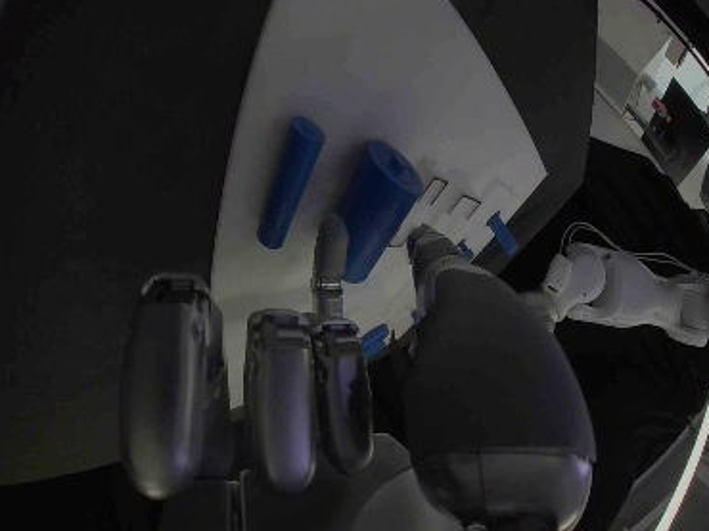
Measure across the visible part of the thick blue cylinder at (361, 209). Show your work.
Physical span ≈ 2.9 cm
Opposite edges: (342, 197), (395, 231)
Span in the image = sqrt((395 - 342)^2 + (231 - 197)^2) = 63 px
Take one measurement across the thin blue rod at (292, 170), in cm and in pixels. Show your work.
Physical span ≈ 4.9 cm
Opposite edges: (264, 247), (311, 121)
Span in the image = sqrt((311 - 264)^2 + (247 - 121)^2) = 134 px
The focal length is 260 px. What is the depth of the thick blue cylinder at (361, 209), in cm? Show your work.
Depth = focal length * physical span / span in the image = 260 * 2.9 / 63 = 12.0 cm
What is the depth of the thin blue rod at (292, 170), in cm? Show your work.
Depth = focal length * physical span / span in the image = 260 * 4.9 / 134 = 9.5 cm
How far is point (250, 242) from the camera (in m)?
0.12
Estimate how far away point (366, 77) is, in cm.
9.4
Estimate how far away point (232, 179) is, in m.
0.09
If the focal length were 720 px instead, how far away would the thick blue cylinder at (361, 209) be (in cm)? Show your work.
Depth = focal length * physical span / span in the image = 720 * 2.9 / 63 = 33.1 cm
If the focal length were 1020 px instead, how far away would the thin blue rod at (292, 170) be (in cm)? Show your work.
Depth = focal length * physical span / span in the image = 1020 * 4.9 / 134 = 37.3 cm
